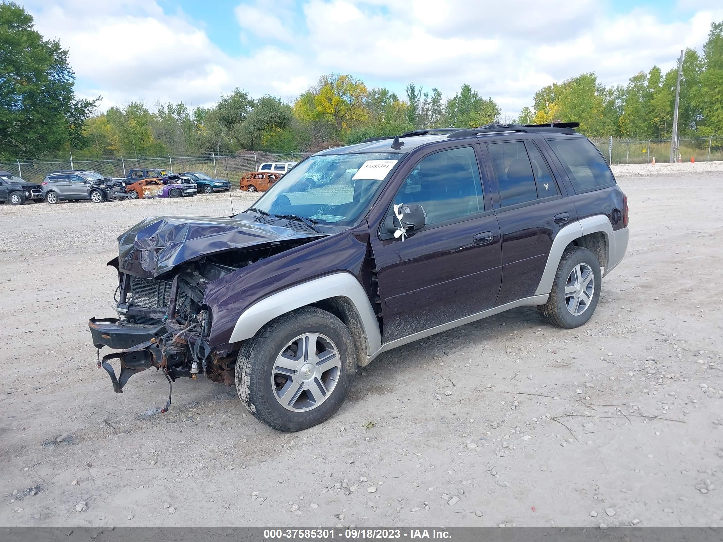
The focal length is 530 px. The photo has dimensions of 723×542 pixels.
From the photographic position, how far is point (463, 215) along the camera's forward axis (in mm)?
4441

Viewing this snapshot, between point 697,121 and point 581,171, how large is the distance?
71822mm

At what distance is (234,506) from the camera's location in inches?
117

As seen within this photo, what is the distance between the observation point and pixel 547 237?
195 inches

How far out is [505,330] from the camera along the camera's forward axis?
5.54m

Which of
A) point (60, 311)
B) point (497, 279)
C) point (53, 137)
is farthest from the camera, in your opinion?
point (53, 137)

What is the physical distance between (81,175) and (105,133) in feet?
122

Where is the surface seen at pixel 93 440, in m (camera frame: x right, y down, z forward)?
(-1.85, 1.17, 3.68)

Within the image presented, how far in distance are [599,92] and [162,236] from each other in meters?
83.7

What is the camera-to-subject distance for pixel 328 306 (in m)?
3.96

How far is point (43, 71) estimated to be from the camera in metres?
42.8

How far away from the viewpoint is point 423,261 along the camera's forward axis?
13.4 feet

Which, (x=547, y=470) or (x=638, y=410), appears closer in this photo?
(x=547, y=470)

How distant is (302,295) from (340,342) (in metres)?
0.49

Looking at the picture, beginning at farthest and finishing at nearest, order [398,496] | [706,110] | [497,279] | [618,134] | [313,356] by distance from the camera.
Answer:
[618,134], [706,110], [497,279], [313,356], [398,496]

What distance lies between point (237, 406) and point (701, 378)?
12.0 ft

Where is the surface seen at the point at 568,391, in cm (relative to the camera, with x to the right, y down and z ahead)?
(160, 93, 412)

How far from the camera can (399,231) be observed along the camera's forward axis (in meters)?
3.94

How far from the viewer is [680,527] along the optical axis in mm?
2654

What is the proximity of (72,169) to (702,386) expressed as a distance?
3969cm

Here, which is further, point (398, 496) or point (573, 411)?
point (573, 411)

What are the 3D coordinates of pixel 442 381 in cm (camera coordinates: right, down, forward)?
(67, 91, 439)

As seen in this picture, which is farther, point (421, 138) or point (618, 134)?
point (618, 134)
